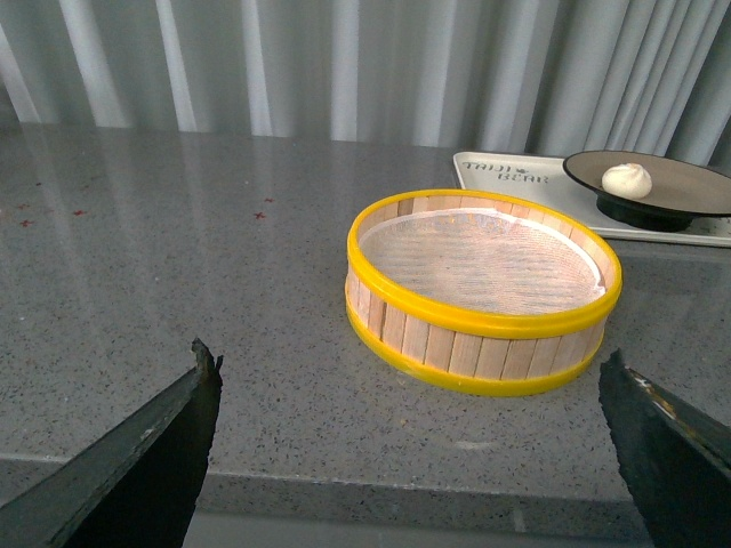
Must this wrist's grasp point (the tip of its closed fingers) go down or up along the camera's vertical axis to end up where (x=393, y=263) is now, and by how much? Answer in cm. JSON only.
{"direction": "up", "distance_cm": 3.7}

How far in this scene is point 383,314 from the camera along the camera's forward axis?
32.3cm

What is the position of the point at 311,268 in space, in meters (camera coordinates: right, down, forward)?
(-0.053, -0.012, 0.450)

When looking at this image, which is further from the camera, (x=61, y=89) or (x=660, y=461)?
(x=61, y=89)

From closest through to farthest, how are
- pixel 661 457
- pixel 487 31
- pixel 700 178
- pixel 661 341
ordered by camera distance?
pixel 661 457 → pixel 661 341 → pixel 700 178 → pixel 487 31

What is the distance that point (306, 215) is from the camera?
552 mm

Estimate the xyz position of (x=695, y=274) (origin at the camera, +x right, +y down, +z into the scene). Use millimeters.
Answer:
(351, -7, 480)

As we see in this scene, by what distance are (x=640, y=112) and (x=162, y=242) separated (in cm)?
75.8

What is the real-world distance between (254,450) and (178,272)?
224 mm

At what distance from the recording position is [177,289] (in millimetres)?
409

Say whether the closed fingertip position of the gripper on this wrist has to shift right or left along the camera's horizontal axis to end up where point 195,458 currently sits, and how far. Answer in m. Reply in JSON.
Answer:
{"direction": "left", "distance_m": 0.041}

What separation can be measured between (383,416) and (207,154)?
1.944ft

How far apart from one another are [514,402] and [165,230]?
0.402 meters

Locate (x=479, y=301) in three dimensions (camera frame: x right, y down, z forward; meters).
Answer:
(0.091, 0.017, 0.365)

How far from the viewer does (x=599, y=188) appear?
545 millimetres

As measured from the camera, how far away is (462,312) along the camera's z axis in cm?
29.0

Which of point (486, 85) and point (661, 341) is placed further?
point (486, 85)

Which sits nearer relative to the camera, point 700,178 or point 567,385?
point 567,385

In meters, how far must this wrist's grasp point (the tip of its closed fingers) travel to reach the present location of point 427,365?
0.221

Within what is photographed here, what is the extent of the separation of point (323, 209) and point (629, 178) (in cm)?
37.2

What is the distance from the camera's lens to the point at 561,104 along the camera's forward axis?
76.0 cm

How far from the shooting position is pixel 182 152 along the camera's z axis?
2.436 ft

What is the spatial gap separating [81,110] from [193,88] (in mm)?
241

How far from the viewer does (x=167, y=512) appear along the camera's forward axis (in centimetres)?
7.8

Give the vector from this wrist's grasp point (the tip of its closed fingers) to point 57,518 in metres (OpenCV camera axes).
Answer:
(-0.048, 0.009, -0.044)

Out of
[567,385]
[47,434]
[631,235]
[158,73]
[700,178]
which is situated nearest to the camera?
[47,434]

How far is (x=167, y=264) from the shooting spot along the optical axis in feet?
1.455
